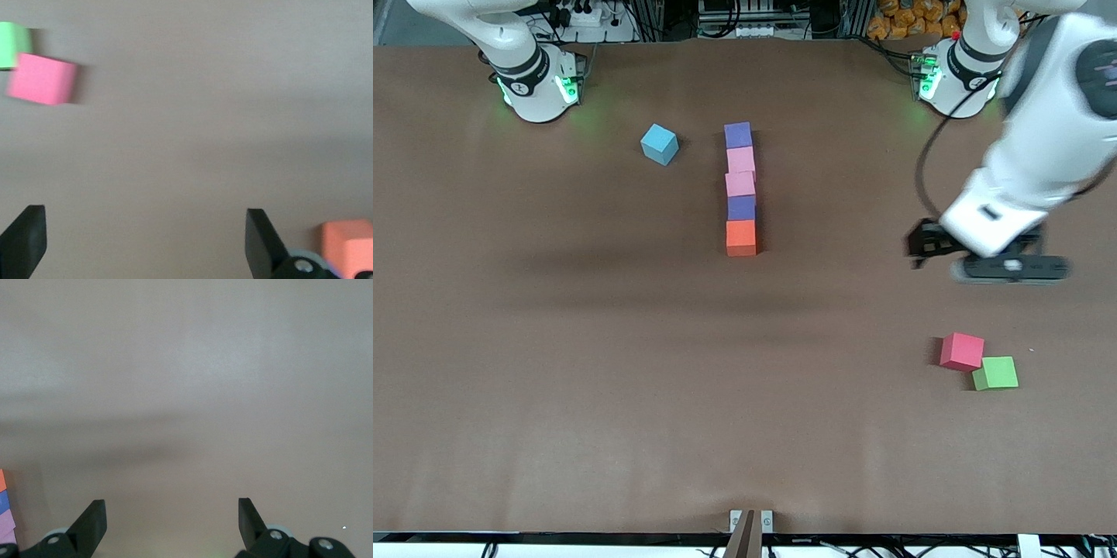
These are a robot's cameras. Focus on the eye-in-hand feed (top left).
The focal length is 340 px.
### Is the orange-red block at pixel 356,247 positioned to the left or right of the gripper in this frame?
Right

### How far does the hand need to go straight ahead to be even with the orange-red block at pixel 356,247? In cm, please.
29.4 centimeters

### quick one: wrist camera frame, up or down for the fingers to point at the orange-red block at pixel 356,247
Down

